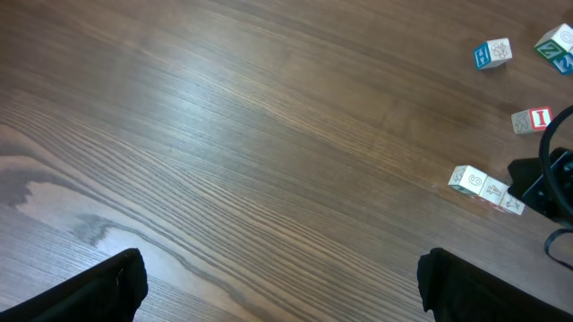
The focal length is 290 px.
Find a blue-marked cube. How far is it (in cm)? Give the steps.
Pixel: (492, 54)
Endpoints: (489, 40), (495, 66)
Span in the image = √((495 − 489)² + (66 − 40)²) = 27 px
Actual span ≈ 3.8 cm
Distance from the camera = focal length × actual span / span in the image = 290 × 3.8 / 27 = 40.8 cm
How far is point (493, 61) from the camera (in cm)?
40.0
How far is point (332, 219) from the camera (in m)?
0.408
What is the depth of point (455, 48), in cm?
43.2
